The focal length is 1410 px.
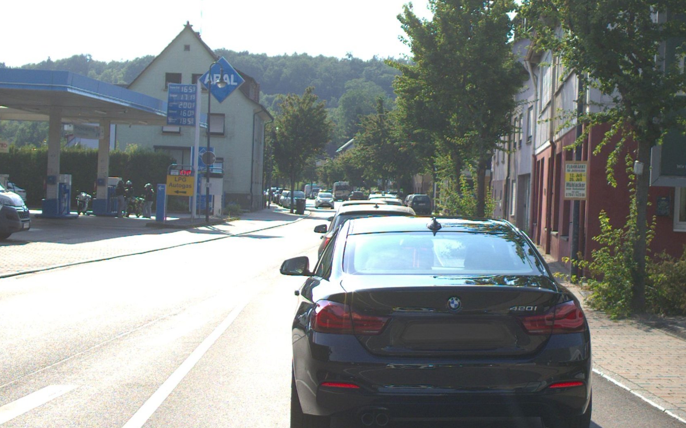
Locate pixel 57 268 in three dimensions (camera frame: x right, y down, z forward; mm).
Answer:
(-5646, 1075, 27875)

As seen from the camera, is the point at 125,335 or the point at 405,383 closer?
the point at 405,383

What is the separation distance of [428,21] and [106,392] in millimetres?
25944

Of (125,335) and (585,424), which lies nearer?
(585,424)

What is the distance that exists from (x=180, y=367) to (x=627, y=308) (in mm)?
8043

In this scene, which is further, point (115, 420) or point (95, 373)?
point (95, 373)

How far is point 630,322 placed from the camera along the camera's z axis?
17.2 m

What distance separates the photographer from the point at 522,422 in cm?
748

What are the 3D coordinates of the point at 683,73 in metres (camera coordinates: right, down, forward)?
(3.86, -1.58, 15.91)

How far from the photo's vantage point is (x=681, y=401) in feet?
34.4

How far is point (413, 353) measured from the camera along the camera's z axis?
7498mm

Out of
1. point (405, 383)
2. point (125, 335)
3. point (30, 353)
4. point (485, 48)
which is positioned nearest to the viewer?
point (405, 383)

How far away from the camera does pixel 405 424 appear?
7.40m

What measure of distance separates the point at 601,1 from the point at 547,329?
10898mm

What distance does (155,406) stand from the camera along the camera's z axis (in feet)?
33.2

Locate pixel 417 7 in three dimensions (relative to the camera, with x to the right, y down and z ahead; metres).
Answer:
(1.89, -5.18, 35.48)

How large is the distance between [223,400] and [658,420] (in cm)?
317

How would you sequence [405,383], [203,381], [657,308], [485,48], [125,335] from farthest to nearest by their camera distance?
1. [485,48]
2. [657,308]
3. [125,335]
4. [203,381]
5. [405,383]

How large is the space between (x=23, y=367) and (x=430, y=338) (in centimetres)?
584

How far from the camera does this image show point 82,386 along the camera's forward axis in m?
11.1

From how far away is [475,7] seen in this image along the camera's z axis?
3538cm

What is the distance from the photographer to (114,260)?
31.2 m

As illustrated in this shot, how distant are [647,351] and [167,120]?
61.1 metres
